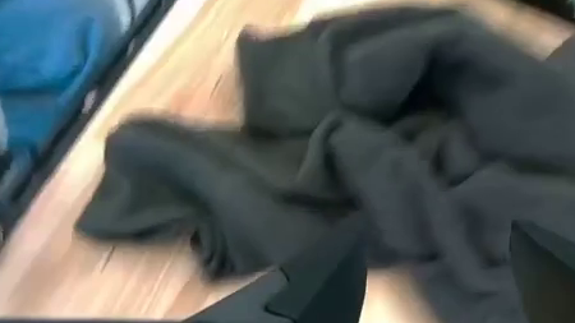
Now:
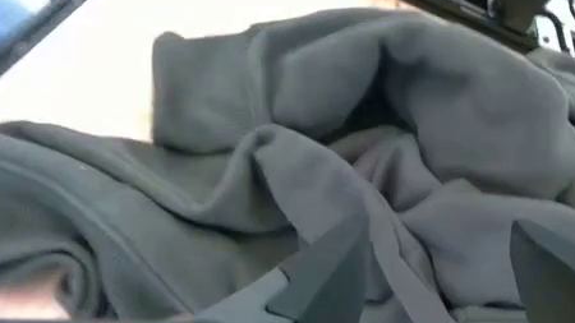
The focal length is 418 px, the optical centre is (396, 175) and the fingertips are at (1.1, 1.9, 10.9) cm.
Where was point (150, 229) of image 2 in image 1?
[254, 202]
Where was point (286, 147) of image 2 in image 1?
[353, 137]
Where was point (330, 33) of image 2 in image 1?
[386, 33]
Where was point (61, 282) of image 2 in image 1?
[192, 238]
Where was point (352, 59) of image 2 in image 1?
[405, 58]
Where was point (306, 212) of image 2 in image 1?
[372, 189]
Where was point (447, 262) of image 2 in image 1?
[488, 230]
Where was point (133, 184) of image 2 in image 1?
[237, 168]
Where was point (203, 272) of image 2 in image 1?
[296, 234]
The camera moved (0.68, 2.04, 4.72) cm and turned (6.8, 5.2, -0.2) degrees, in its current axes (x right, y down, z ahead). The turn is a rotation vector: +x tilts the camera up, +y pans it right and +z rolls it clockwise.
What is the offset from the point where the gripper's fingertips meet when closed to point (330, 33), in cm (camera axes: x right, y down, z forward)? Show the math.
Match in image 1: (386, 33)
Lens distortion: small
With the camera's turn undone = (386, 33) rotated by (-6.8, -5.2, 0.2) degrees = (349, 86)
Parallax in y = 86 - 33 = 53 px
Pixels from centre = 86 - 175 = -89 px
Depth = (focal length * move down - pixels from centre * move ahead) / parallax = (418 * 2.04 - (-89) * 4.72) / 53 = (852.72 - (-420.08)) / 53 = 1272.8 / 53 = 24.0 cm
Right of the camera = (x - centre x) * depth / focal length = (330 - 396) * 24.0 / 418 = -3.8 cm
Down from the camera = (y - centre y) * depth / focal length = (33 - 175) * 24.0 / 418 = -8.2 cm
From the fingertips = (right, down, depth) - fingertips = (-3.8, -8.2, 24.0) - (1.1, 1.9, 10.9) = (-4.9, -10.1, 13.1) cm
Would closing now pinch that exact spot? no
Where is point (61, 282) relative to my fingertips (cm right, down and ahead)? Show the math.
Match in image 1: (192, 238)
Lens distortion: small
With the camera's turn undone = (192, 238) rotated by (-6.8, -5.2, 0.2) degrees = (136, 294)
Parallax in x = 136 - 61 = 75 px
Pixels from centre = 136 - 396 = -260 px
Depth = (focal length * move right - pixels from centre * move ahead) / parallax = (418 * 0.68 - (-260) * 4.72) / 75 = (284.24 - (-1227.2)) / 75 = 1511.44 / 75 = 20.2 cm
Right of the camera ~ -16.4 cm
Down from the camera ~ 5.2 cm
From the fingertips = (right, down, depth) - fingertips = (-16.4, 5.2, 20.2) - (1.1, 1.9, 10.9) = (-17.5, 3.3, 9.3) cm
Would closing now pinch that exact spot? no
